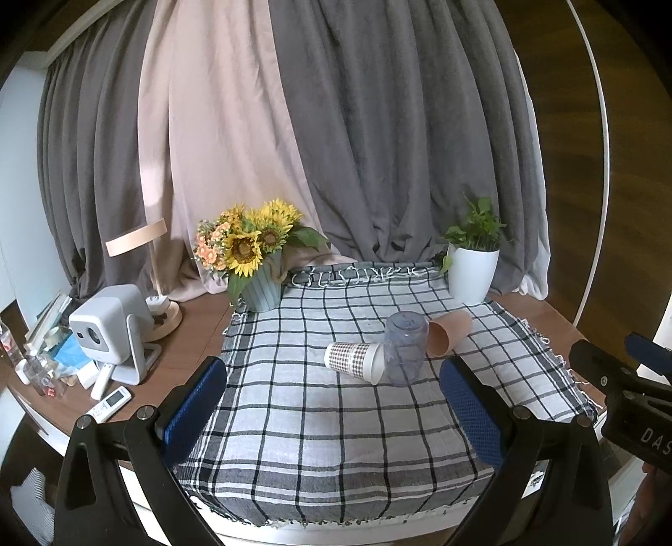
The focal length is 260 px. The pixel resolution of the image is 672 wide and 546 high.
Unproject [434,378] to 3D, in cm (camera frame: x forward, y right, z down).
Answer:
(41.4, 18.1, 16.6)

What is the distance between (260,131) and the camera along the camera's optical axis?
0.565 metres

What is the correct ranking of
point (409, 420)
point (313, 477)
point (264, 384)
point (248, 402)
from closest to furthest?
point (313, 477)
point (409, 420)
point (248, 402)
point (264, 384)

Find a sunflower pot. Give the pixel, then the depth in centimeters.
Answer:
(261, 286), 61.7 centimeters

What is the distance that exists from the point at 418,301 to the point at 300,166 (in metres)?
0.504

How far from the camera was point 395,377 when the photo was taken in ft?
1.339

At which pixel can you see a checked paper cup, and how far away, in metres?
[355, 360], 0.409 metres

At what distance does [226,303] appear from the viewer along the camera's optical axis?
2.376 feet

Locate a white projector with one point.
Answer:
[111,328]

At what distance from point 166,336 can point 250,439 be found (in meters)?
0.418

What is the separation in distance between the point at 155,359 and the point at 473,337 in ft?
2.400

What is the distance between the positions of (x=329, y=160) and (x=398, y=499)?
2.343 feet

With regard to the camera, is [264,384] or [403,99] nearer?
[264,384]

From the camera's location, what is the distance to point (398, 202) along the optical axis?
0.680 m

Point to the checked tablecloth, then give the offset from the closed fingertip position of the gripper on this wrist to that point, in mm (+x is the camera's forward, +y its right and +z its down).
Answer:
[319,429], offset (216, -20, 182)

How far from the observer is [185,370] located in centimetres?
46.6

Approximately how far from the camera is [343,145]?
578 mm

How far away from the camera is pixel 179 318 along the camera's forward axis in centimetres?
62.8

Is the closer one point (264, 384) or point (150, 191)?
point (264, 384)

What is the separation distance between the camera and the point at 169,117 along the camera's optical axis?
1.635 ft

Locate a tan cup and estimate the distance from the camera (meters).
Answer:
(448, 334), 0.430 meters

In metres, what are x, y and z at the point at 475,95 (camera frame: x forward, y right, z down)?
(0.466, 0.376, -0.503)

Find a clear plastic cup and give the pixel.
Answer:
(405, 349)
